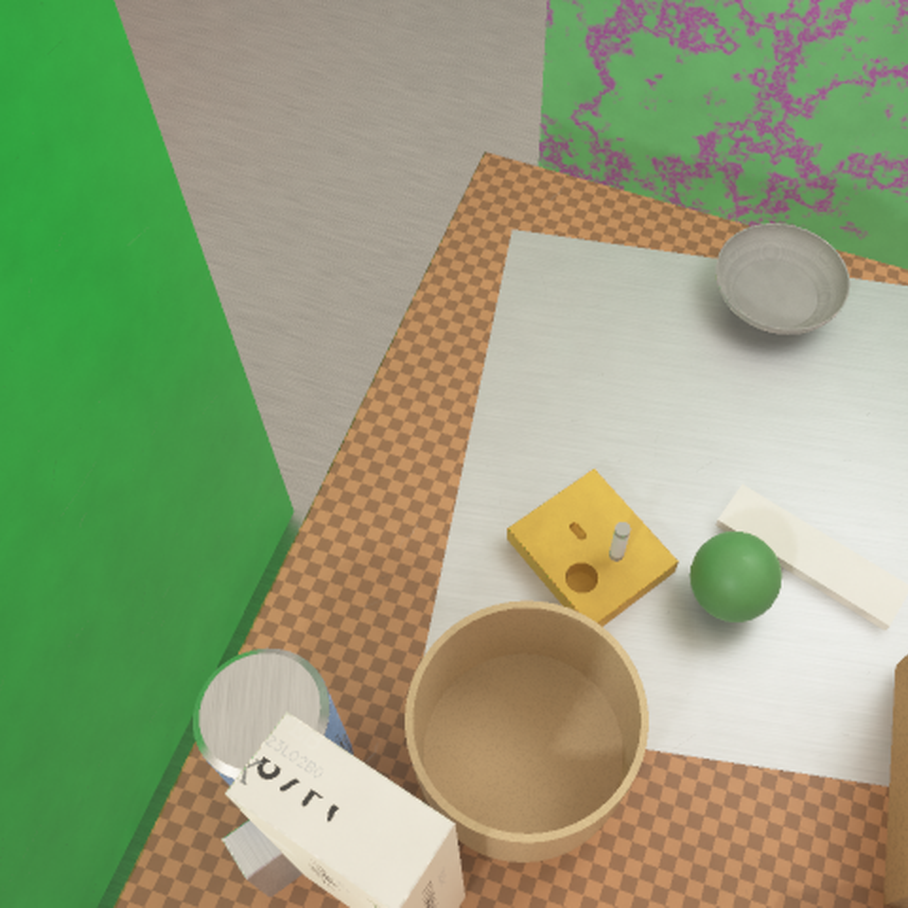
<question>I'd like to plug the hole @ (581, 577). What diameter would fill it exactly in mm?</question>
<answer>21</answer>
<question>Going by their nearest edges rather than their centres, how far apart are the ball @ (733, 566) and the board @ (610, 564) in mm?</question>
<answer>9</answer>
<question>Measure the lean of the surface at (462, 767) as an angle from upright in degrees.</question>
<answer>90</answer>
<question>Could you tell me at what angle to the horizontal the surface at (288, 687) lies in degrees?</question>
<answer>0</answer>
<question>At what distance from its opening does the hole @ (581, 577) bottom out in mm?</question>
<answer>16</answer>
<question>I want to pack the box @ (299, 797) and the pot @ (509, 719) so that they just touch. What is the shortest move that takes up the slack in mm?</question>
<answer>21</answer>
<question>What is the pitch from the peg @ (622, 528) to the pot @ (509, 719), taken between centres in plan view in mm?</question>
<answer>133</answer>
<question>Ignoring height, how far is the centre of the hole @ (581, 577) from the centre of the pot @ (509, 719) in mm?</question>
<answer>110</answer>
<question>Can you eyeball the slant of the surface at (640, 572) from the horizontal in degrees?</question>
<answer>1</answer>
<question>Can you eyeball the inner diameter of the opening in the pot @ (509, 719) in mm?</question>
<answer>122</answer>
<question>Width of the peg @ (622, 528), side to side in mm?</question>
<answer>10</answer>
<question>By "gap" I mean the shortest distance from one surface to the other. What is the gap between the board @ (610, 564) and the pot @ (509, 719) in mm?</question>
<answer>18</answer>
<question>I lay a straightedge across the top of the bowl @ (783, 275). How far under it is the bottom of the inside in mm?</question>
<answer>22</answer>
